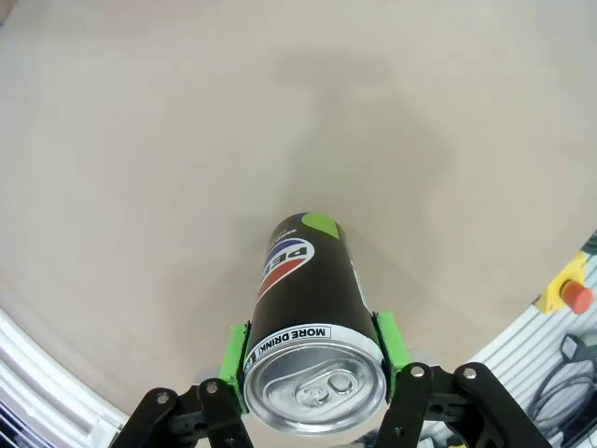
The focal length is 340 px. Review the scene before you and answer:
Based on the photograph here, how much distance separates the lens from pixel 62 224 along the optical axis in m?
0.258

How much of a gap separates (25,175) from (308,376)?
0.322 meters

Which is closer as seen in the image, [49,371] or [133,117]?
[133,117]

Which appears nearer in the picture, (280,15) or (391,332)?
(391,332)

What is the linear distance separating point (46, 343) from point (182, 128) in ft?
1.016

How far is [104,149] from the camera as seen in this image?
0.238 metres

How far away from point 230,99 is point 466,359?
12.57 inches

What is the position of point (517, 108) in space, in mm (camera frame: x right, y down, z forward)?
(173, -108, 223)

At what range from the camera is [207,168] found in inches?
9.58

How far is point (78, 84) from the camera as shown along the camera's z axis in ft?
0.717

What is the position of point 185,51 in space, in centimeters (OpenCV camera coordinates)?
(-9.0, -14.2, 21.5)

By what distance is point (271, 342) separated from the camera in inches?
4.41

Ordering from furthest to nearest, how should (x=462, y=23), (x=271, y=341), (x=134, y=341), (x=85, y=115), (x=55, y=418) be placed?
(x=55, y=418), (x=134, y=341), (x=85, y=115), (x=462, y=23), (x=271, y=341)

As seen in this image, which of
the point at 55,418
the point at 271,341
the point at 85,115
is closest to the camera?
the point at 271,341

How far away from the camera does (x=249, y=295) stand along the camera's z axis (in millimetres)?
277

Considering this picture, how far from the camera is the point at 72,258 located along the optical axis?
26.9cm

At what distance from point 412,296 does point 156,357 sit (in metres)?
0.253

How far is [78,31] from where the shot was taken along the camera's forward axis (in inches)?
7.97

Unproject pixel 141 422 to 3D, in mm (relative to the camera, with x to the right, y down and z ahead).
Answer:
(-53, 58, 89)

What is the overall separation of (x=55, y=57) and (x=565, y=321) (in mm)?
770

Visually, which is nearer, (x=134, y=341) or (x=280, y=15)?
(x=280, y=15)

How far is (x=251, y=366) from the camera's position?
0.111 metres

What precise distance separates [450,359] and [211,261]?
24.3cm
